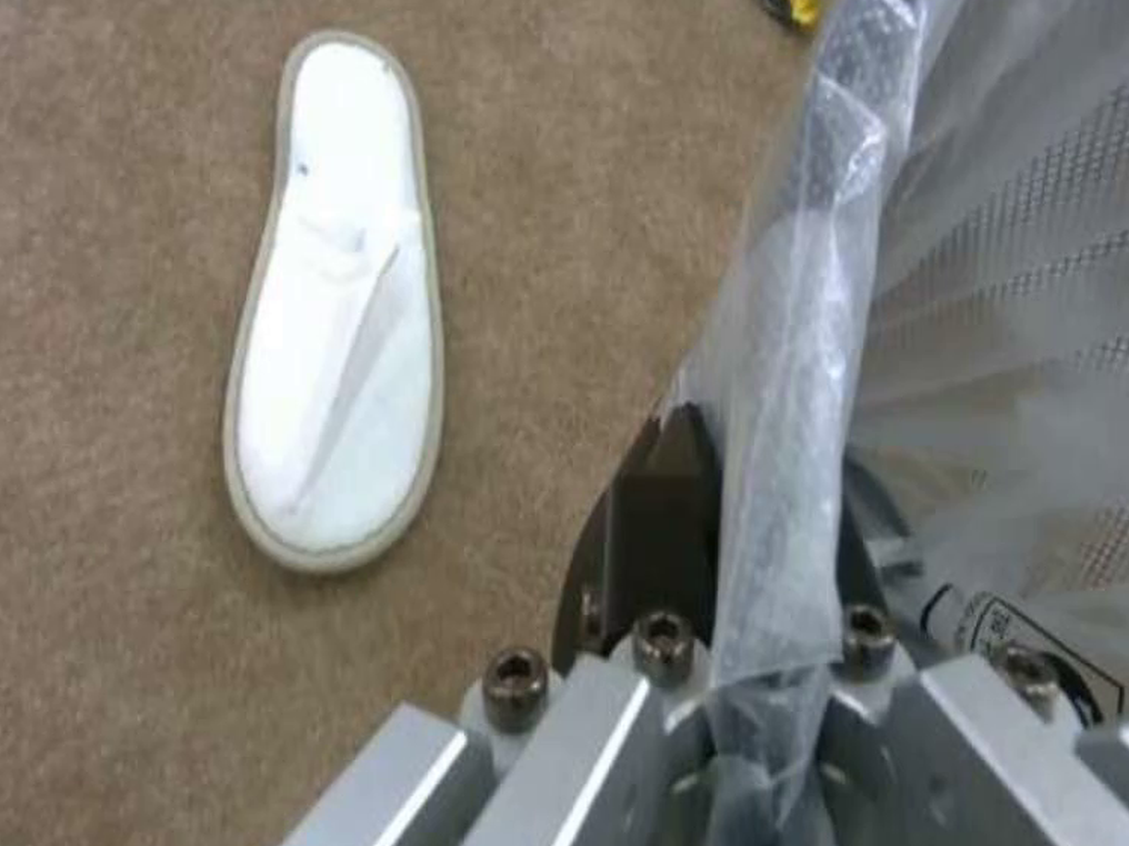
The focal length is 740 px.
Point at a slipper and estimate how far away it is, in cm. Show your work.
Position in the image: (334, 310)
Opposite edges: (249, 291), (440, 319)
Size in pixels = √((440 - 249)² + (319 - 291)²) = 193 px
Actual size ≈ 10.3 cm
Depth = focal length × actual size / size in pixels = 740 × 10.3 / 193 = 39.5 cm
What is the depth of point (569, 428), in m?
0.452
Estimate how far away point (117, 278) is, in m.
0.393
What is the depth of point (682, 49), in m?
0.578
